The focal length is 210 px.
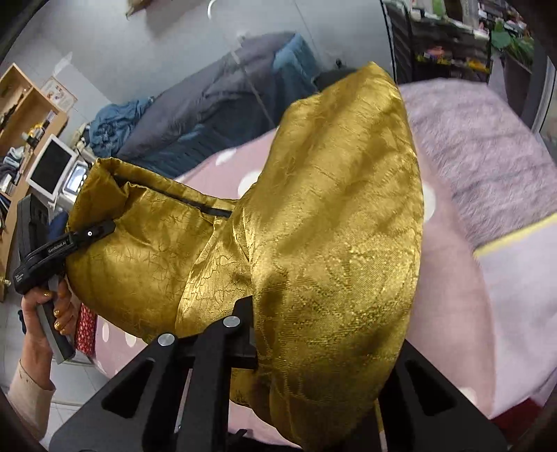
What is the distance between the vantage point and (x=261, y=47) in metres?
0.684

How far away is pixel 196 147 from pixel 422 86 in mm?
1121

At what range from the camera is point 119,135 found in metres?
1.307

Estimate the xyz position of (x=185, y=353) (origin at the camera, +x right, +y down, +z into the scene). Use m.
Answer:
(-0.034, 0.047, 0.064)

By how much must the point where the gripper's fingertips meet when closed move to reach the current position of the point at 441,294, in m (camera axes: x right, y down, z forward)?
(0.214, 0.054, 0.083)

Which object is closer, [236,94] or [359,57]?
[236,94]

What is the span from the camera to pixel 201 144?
42.22 inches

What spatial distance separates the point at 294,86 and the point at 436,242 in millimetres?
824

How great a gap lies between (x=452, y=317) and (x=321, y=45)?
143.6cm

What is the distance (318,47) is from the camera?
961 mm

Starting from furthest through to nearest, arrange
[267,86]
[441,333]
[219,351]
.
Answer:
[267,86]
[441,333]
[219,351]

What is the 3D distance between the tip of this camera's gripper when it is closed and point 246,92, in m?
0.812

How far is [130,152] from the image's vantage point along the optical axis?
1.271 metres

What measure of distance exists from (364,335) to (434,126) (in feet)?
1.322

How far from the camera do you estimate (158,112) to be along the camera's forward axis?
3.942 feet

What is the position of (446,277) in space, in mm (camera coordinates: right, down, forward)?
(224, 69, 216)

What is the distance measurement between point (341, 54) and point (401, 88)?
0.943 metres

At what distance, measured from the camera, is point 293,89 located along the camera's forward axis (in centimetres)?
78.1

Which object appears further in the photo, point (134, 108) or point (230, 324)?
point (134, 108)

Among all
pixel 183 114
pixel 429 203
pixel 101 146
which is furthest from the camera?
pixel 101 146

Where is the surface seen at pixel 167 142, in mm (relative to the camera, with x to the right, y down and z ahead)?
(-665, -505, 1108)

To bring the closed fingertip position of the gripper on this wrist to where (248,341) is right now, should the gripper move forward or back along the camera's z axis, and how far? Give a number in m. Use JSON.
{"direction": "back", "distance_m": 0.061}

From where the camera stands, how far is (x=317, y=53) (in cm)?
101.2

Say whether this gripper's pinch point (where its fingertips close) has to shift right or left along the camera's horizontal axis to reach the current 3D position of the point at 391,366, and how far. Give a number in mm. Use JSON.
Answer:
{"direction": "right", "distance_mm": 32}

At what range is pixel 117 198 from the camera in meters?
0.164

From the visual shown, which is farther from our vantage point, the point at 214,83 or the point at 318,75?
the point at 318,75

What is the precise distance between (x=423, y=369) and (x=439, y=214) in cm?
28.8
